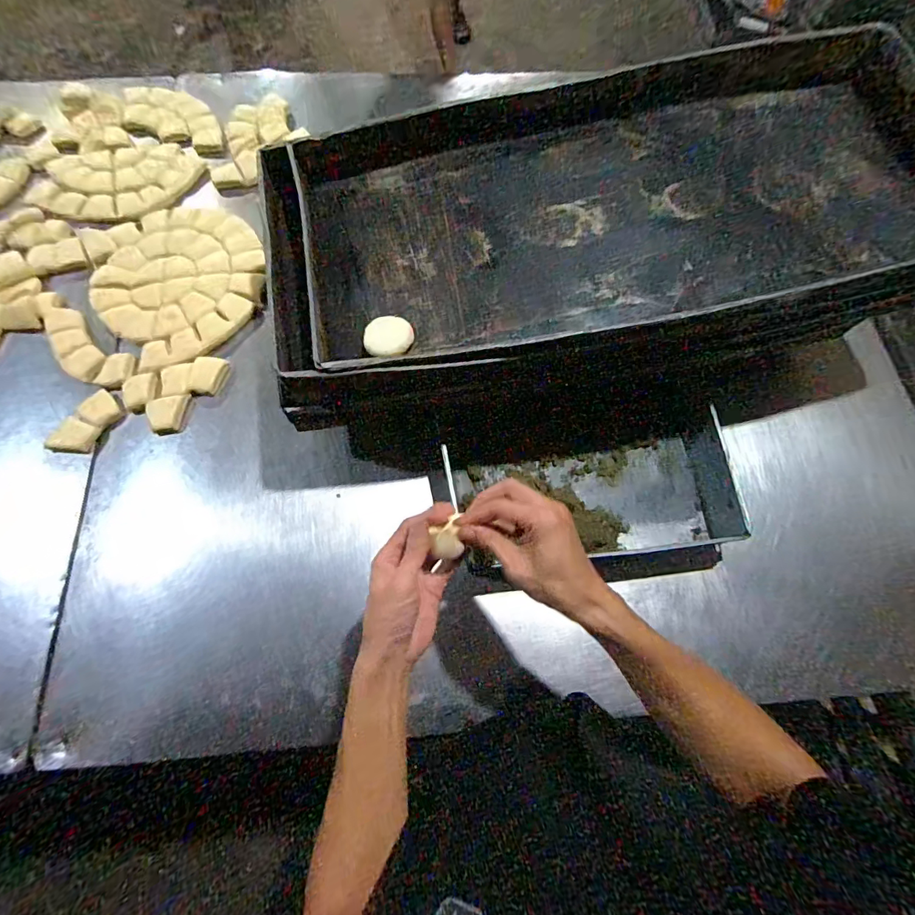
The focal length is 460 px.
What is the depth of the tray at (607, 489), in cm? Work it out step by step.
Endpoints: (451, 500), (728, 459)
Actual span ≈ 38.2 cm
Apparent span = √((728 − 451)² + (500 − 459)²) = 280 px
Distance from the camera = focal length × actual span ÷ apparent span = 460 × 38.2 ÷ 280 = 62.8 cm
